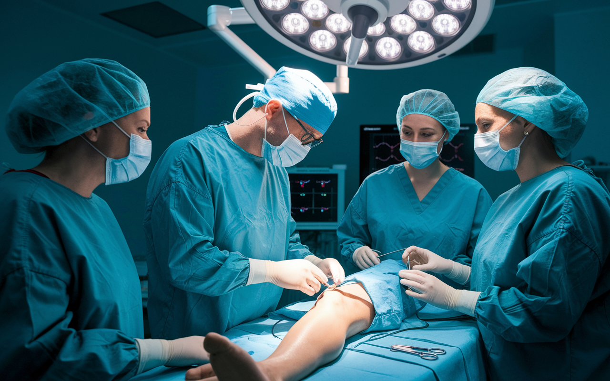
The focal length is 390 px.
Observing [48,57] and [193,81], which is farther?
[193,81]

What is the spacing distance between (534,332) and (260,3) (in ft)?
4.07

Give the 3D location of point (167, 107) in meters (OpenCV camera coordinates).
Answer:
(-1.68, -1.01, 4.80)

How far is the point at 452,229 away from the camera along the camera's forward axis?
5.90ft

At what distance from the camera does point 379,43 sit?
4.19 ft

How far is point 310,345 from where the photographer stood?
1089mm

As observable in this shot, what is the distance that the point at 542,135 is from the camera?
1.37m

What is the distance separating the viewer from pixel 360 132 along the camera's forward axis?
13.1ft

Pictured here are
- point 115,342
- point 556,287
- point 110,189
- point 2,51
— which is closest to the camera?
point 115,342

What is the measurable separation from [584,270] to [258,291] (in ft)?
3.39

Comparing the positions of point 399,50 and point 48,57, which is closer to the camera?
point 399,50

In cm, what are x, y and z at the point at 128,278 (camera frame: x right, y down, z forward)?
(-47, 24, 105)

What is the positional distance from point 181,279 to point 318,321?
0.44 m

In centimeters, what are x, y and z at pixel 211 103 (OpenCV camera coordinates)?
(-123, -115, 517)

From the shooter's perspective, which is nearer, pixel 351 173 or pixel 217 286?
pixel 217 286

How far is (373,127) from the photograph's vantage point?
149 inches

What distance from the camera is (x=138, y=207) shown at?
4.55m

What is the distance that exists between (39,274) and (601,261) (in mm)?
1442

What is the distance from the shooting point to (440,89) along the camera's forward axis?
13.8ft

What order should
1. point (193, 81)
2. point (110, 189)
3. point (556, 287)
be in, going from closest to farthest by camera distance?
1. point (556, 287)
2. point (110, 189)
3. point (193, 81)

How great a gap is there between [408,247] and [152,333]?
43.3 inches

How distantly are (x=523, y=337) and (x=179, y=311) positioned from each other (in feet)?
3.50

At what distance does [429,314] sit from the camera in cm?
161
